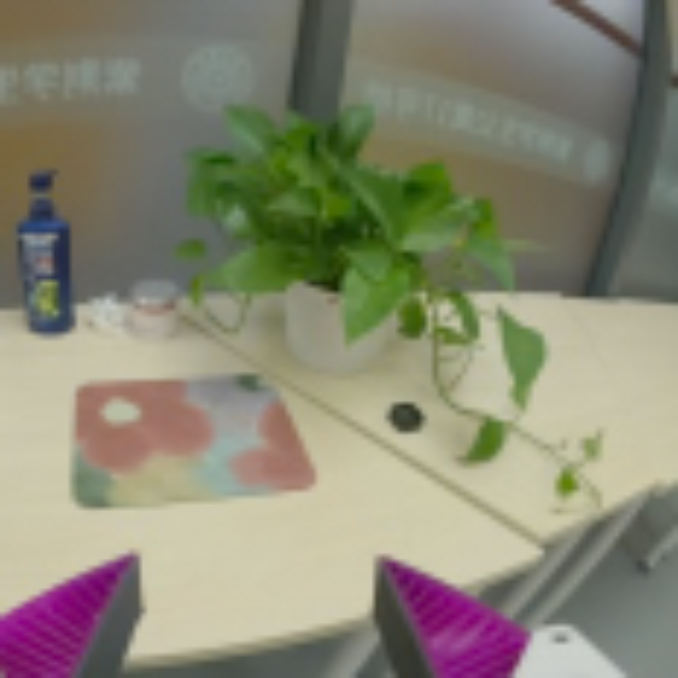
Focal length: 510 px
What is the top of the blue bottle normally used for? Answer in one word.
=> Dispensing
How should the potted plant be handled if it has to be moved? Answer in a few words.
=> Hold the pot, avoid the trailing vines.
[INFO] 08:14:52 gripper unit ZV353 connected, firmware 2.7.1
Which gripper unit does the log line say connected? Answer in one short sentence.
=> The log line says gripper unit ZV353 connected.
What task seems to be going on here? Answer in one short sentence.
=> A gripper seems to be approaching a table, perhaps to pick up or move something on it.
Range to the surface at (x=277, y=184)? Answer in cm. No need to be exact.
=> 57
